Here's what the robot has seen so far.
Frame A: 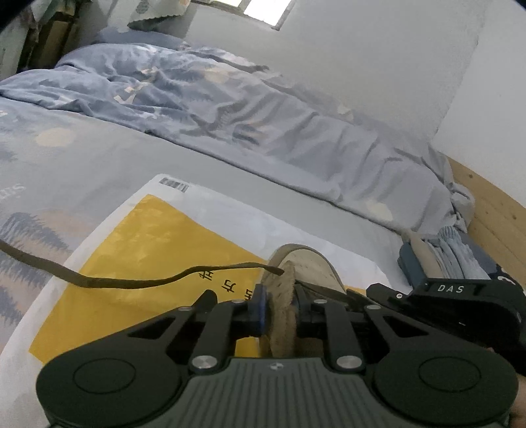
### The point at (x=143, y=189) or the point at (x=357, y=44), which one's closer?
the point at (x=143, y=189)

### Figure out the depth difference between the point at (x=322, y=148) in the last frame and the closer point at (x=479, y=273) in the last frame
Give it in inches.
12.0 inches

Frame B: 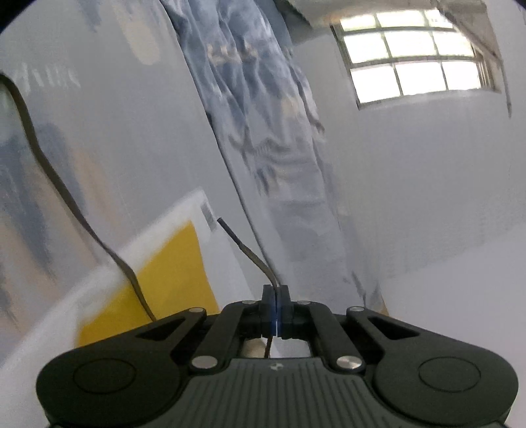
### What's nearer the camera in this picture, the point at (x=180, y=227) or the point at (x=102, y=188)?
the point at (x=102, y=188)

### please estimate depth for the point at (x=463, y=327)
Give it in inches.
40.6 inches

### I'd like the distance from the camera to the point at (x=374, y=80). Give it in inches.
45.1 inches

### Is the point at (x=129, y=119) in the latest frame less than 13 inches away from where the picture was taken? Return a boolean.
true

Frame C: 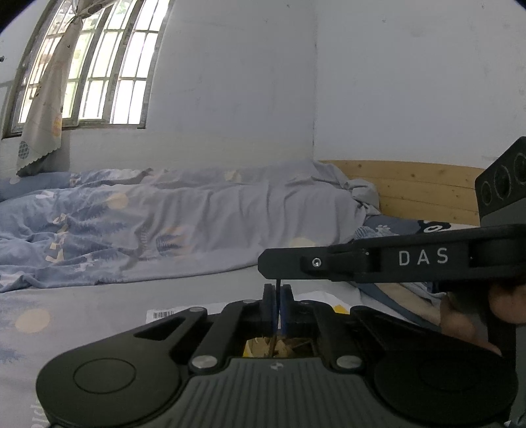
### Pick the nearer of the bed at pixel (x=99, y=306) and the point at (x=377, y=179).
the bed at pixel (x=99, y=306)

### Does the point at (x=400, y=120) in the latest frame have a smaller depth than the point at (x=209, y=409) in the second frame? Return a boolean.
false

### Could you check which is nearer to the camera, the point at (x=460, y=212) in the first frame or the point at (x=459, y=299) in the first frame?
the point at (x=459, y=299) in the first frame

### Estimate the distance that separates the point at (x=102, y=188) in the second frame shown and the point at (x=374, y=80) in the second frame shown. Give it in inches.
58.2 inches

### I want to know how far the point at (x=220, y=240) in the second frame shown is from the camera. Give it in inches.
11.1 inches

